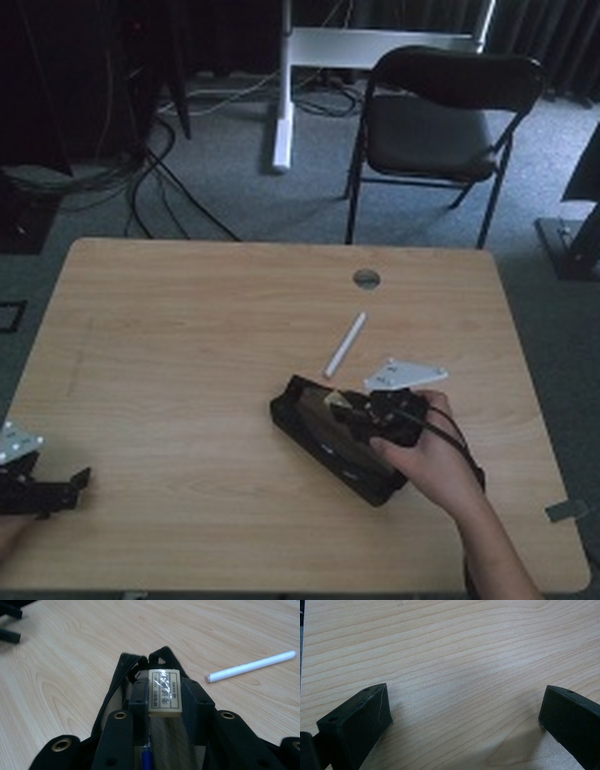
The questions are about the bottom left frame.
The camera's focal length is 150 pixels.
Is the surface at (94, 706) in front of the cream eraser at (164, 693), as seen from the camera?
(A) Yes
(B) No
(B)
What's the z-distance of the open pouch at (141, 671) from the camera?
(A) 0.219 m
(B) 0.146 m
(A)
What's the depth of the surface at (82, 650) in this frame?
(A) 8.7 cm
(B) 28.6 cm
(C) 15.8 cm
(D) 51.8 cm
(B)
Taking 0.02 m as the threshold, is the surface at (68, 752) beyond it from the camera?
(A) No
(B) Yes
(B)
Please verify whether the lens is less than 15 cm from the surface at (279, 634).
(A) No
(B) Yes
(A)
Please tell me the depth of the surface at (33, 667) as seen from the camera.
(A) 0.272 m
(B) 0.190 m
(A)
